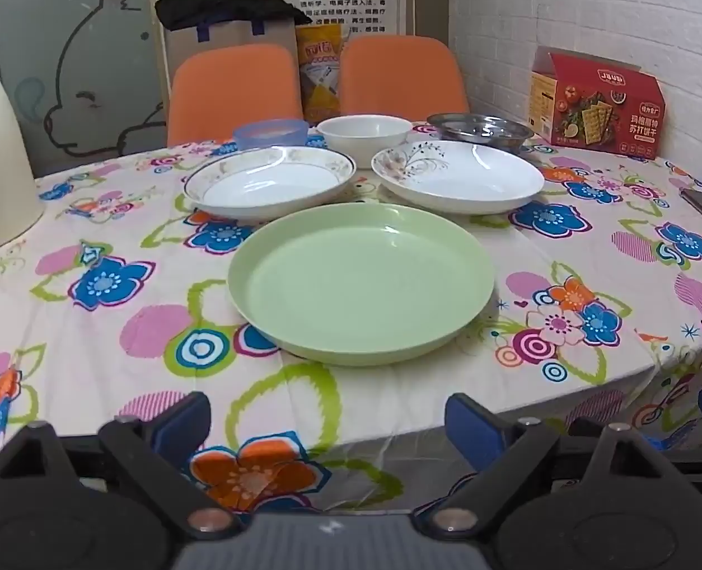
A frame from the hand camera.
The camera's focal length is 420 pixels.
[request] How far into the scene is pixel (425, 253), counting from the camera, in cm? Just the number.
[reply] 32.9
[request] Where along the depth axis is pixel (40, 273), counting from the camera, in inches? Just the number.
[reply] 12.7
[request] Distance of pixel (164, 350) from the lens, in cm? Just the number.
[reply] 24.1
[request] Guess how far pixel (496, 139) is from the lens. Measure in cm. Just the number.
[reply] 46.3
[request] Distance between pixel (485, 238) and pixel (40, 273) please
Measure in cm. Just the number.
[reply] 41.8
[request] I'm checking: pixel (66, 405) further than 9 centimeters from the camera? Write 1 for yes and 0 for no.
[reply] 1
